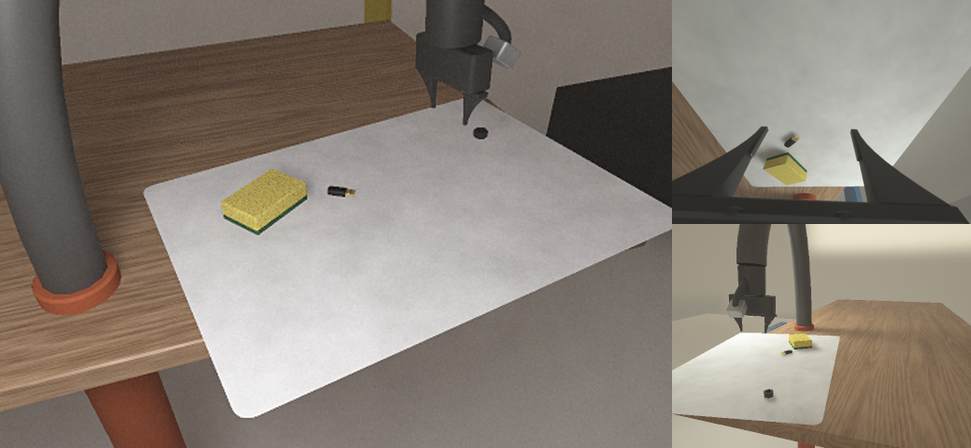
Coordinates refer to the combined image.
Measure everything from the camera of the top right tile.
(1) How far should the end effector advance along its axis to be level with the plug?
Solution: 90 mm
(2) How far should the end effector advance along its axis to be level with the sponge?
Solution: 70 mm
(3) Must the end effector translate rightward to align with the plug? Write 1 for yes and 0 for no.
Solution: 0
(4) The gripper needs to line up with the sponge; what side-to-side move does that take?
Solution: Left 75 mm
